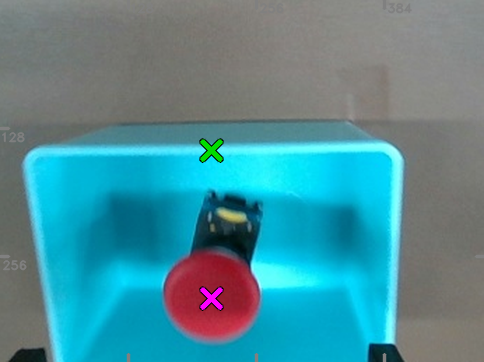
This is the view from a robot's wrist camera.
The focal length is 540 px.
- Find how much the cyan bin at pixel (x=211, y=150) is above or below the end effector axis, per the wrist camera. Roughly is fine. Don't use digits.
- up by six centimetres
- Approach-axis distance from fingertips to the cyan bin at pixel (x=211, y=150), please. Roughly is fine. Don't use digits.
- five centimetres
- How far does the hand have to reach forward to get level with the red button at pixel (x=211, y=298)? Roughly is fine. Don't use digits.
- five centimetres
